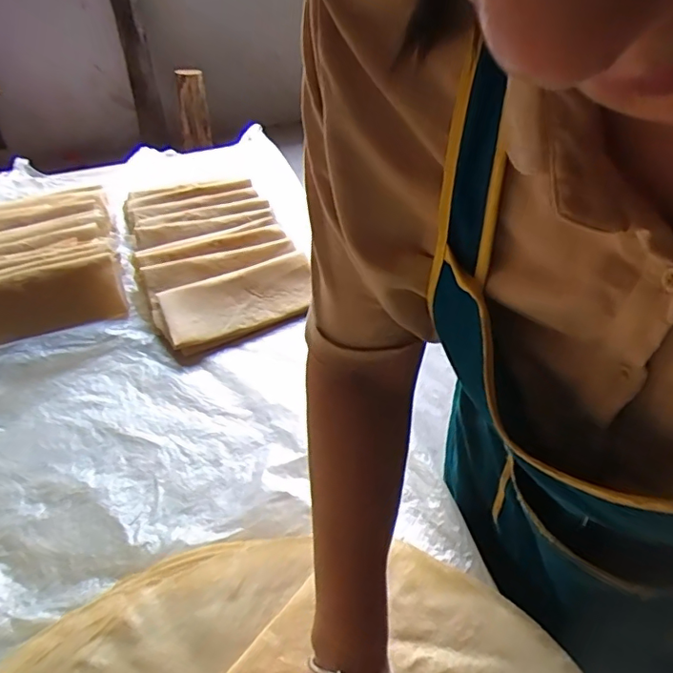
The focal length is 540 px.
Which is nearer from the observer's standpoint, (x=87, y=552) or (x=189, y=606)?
(x=189, y=606)

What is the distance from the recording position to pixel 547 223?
22.4 cm

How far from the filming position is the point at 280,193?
112.6cm

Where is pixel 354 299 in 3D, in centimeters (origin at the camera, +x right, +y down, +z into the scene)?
(1.1, -2.3, 33.2)

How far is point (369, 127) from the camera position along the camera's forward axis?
10.26 inches

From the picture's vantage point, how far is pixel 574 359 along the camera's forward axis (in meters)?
0.240

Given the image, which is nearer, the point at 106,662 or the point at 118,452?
the point at 106,662

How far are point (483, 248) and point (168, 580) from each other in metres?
0.468

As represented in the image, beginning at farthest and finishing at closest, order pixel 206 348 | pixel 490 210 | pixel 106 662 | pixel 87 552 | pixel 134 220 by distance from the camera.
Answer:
1. pixel 134 220
2. pixel 206 348
3. pixel 87 552
4. pixel 106 662
5. pixel 490 210

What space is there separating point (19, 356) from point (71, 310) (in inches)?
5.23

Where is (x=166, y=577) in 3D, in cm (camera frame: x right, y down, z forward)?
(-17.2, 24.3, 54.4)

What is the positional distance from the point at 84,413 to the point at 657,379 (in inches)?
28.61

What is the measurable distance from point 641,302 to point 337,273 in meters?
0.177

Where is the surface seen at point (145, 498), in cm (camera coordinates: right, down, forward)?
(-22.6, 19.1, 63.7)

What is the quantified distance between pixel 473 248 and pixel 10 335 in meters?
0.812

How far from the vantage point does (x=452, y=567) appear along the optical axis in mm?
542

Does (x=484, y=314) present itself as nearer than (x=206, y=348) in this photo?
Yes

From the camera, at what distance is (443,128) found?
0.239 m

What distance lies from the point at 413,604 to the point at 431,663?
0.050 metres

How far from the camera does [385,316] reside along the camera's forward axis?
339 mm

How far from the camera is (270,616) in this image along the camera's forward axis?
50.9cm

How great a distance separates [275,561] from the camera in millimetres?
542

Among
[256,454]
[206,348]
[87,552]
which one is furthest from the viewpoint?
[206,348]
